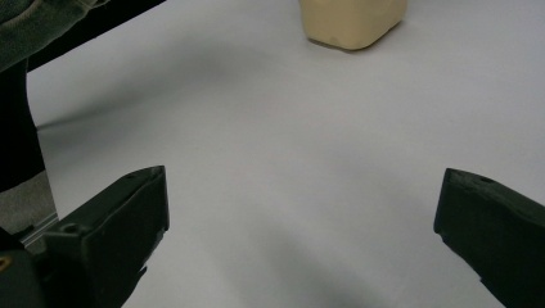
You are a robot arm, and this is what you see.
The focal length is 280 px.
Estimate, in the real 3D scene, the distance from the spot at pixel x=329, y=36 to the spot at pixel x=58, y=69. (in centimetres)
approximately 43.2 cm

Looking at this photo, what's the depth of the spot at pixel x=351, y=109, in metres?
approximately 0.211 m

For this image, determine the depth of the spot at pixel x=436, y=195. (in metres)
approximately 0.153 m

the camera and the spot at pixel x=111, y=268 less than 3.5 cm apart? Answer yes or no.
no

